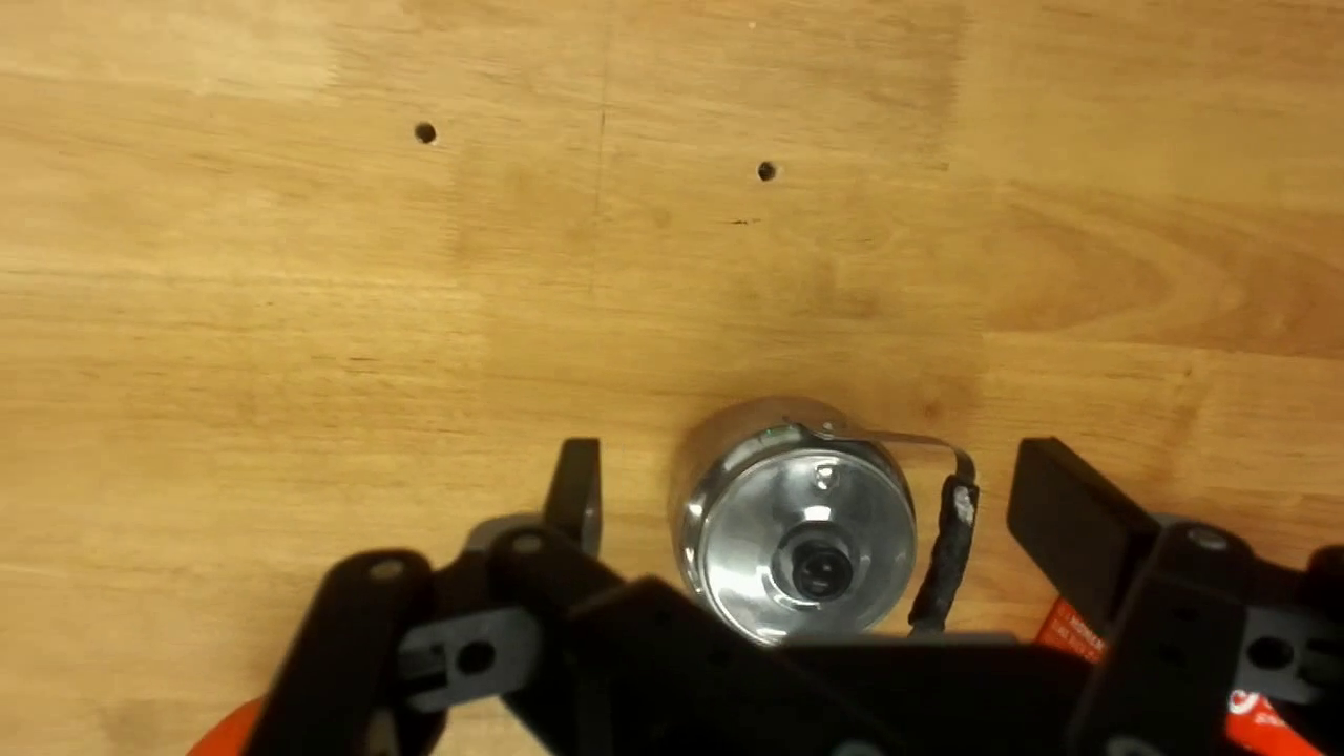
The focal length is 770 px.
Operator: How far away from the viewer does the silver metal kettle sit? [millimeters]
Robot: About 329 mm.
